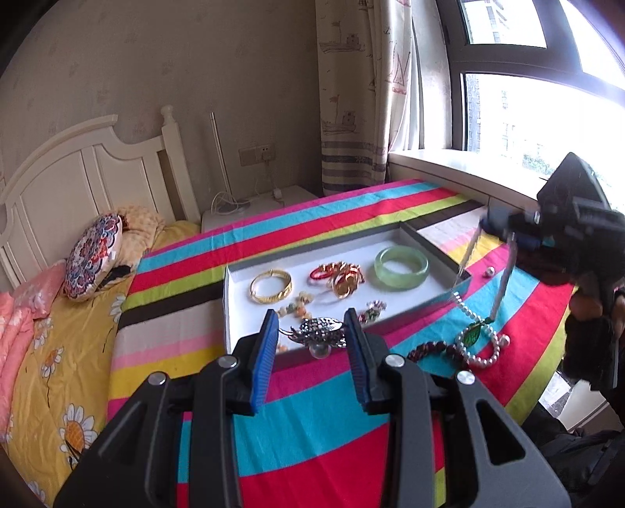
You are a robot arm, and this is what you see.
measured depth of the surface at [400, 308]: 10.7 inches
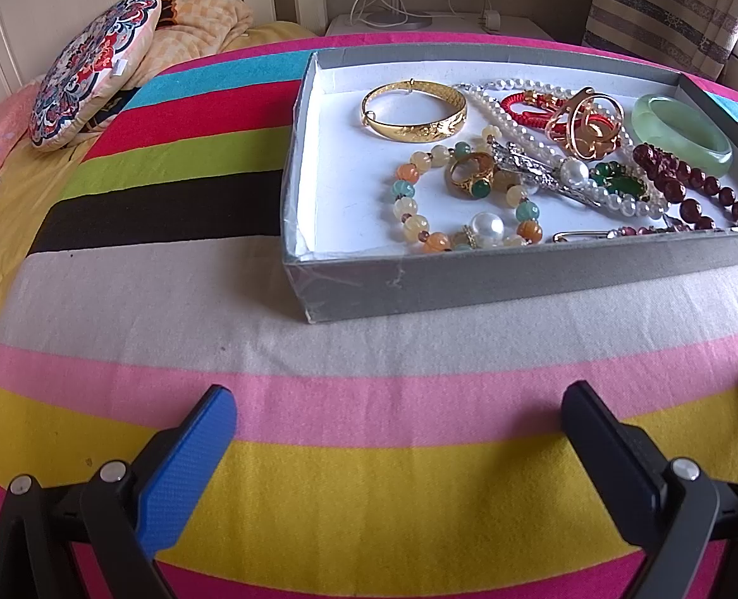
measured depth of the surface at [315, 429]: 4.5 inches
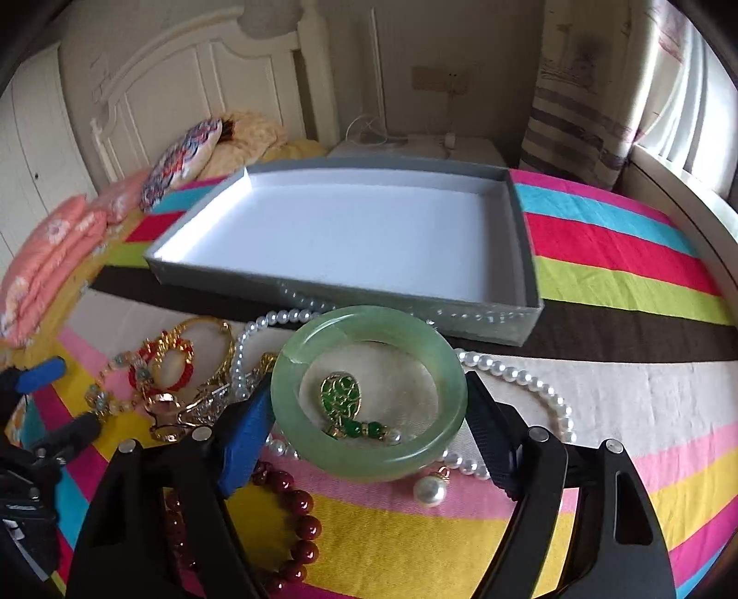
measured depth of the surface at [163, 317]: 7.3 inches
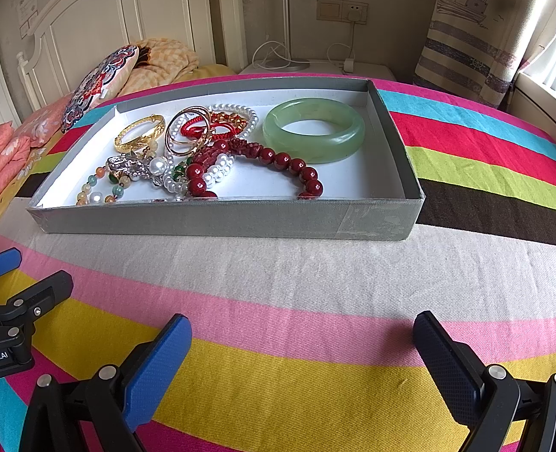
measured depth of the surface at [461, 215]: 5.5 inches
